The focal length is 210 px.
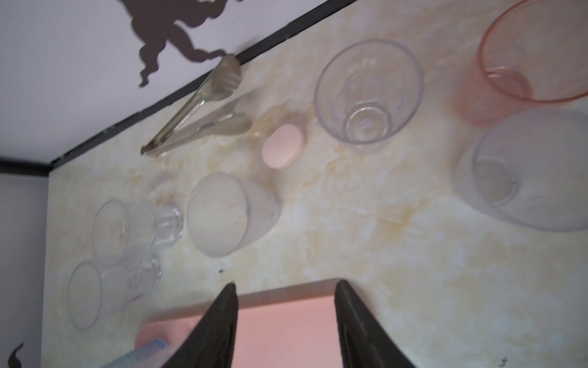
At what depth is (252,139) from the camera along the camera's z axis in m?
0.312

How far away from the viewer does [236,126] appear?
0.961ft

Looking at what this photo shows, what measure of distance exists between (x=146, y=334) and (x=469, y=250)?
0.464m

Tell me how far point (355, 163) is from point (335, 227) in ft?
0.250

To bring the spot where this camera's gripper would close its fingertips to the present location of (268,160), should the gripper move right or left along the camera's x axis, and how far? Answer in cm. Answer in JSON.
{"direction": "left", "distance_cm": 2.2}

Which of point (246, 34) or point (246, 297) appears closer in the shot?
point (246, 297)

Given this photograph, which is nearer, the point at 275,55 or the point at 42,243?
the point at 275,55

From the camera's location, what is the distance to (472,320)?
0.632ft

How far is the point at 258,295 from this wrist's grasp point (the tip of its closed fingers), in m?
0.214

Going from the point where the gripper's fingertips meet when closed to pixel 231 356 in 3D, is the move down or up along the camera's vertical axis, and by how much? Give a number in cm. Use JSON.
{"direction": "down", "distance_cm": 1.9}

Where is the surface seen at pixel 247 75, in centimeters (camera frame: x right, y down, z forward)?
(-6.1, -14.7, 33.0)

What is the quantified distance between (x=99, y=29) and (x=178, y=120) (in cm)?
15.4

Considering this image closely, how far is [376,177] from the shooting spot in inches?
9.43

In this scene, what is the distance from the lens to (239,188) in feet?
0.646

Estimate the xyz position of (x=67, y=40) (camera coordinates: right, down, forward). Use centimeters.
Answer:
(-32.5, -18.7, 30.5)

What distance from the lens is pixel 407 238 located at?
220 millimetres

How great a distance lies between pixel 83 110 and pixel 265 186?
17.41 inches

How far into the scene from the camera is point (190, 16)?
306 millimetres

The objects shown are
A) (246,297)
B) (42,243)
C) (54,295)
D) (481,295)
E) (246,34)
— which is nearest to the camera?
(481,295)

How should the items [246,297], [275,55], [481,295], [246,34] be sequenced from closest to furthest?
1. [481,295]
2. [246,297]
3. [275,55]
4. [246,34]

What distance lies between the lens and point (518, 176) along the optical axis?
0.627ft

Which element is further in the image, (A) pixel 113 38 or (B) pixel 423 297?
(A) pixel 113 38

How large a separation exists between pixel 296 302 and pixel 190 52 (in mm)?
399

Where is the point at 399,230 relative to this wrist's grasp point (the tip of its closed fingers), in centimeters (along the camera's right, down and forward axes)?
(12.5, 0.7, 13.0)

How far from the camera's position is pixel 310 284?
0.254 m

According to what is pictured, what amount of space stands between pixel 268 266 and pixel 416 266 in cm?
17.3

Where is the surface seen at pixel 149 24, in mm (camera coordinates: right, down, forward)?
(-202, -209, 307)
